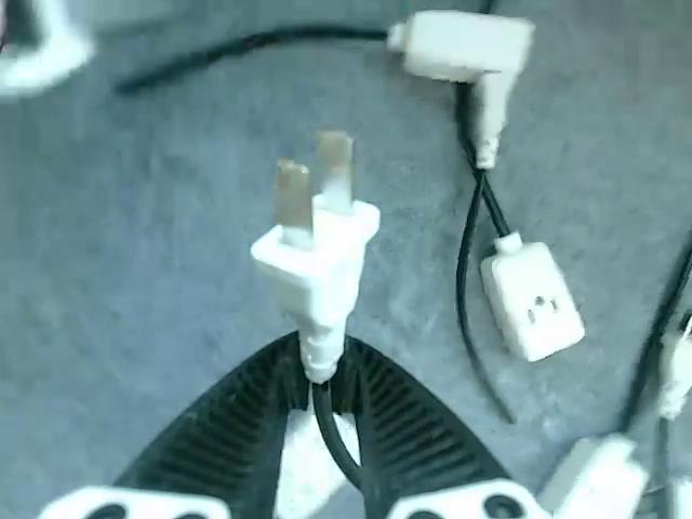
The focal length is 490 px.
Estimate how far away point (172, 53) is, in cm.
22.6
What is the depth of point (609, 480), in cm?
22.9
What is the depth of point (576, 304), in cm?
22.9
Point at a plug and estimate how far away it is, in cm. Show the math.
Location: (536, 316)
Edge pixels: (504, 237), (552, 353)
Apparent size = sqrt((552 - 504)**2 + (353 - 237)**2) = 126 px
True size ~ 5.6 cm
Depth = focal length * true size / apparent size = 490 * 5.6 / 126 = 21.8 cm
